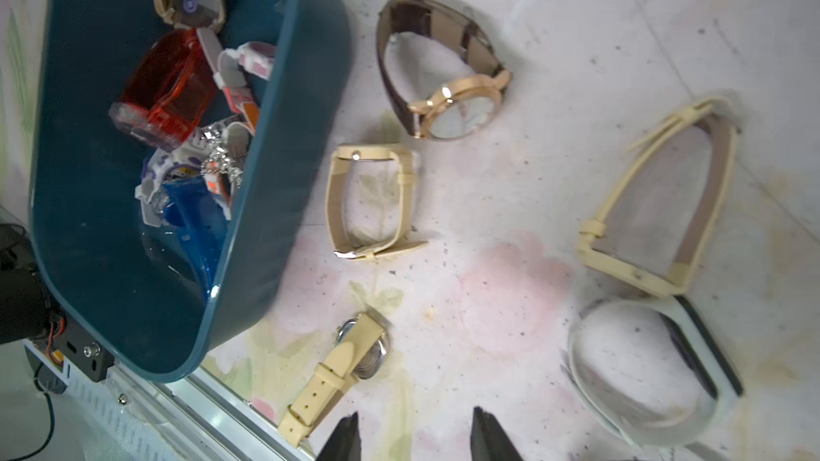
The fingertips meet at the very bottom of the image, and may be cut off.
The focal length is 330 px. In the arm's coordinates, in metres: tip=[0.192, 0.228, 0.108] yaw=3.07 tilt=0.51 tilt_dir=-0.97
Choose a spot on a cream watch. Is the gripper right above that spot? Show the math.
Cream watch: at (355, 351)
Spot straight below the gripper: (470, 329)
Offset right in the picture ~ -0.063 m
Offset up in the picture ~ -0.014 m
Picture right, in the arm's axes = (cos(yaw), sin(yaw)) = (cos(3.07), sin(3.07)) = (-0.997, 0.072)
Picture up, in the arm's axes = (-sin(yaw), cos(yaw)) = (-0.072, -0.997)
Move = offset right * picture right + offset up * picture up = -0.063 * (-0.997, 0.072) + (-0.014) * (-0.072, -0.997) = (0.064, 0.009) m
New position = tip + move = (0.192, 0.228) + (0.064, 0.009) = (0.256, 0.237) m
Distance to move = sqrt(0.064**2 + 0.009**2) = 0.065 m
Lined up (within 0.02 m)? 0.065 >= 0.02, so no
